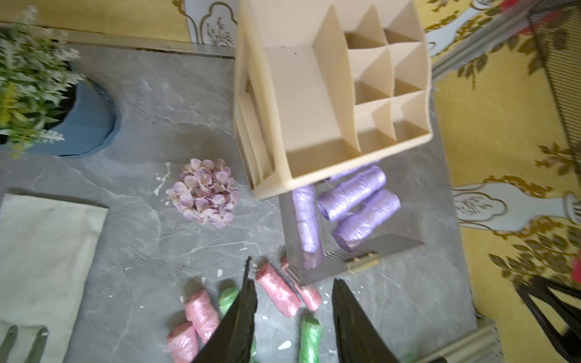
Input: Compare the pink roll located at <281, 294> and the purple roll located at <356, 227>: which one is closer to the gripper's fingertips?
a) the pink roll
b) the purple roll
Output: b
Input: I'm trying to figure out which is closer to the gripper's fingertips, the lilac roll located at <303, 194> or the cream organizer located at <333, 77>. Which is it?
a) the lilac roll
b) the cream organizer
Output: a
